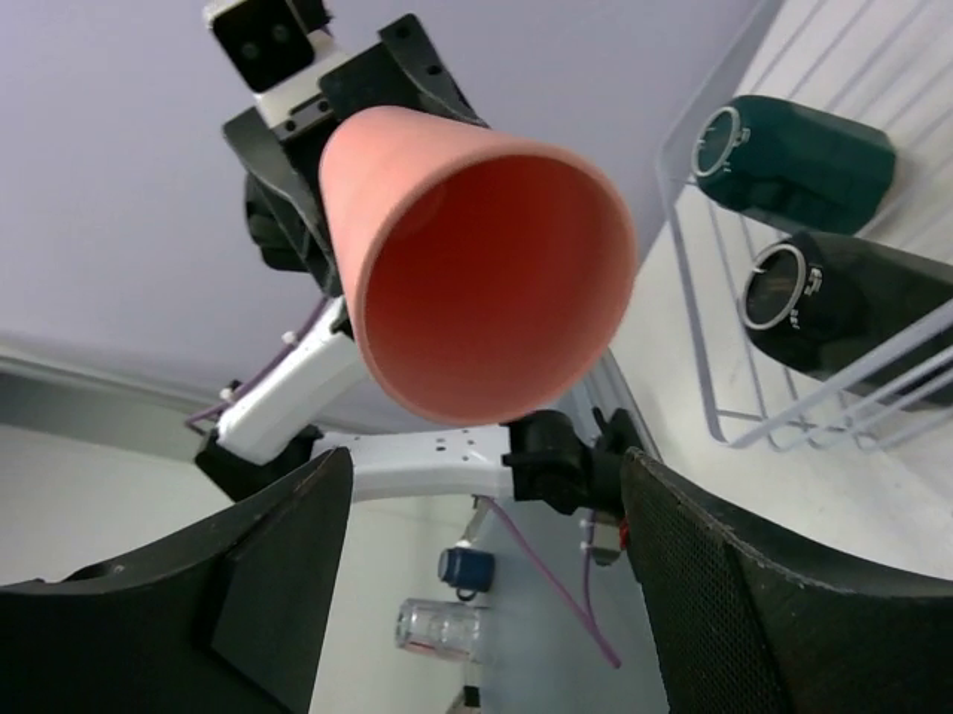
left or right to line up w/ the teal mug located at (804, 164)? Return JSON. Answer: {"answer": "right"}
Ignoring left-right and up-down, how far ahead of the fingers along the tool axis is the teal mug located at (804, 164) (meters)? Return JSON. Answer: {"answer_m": 0.252}
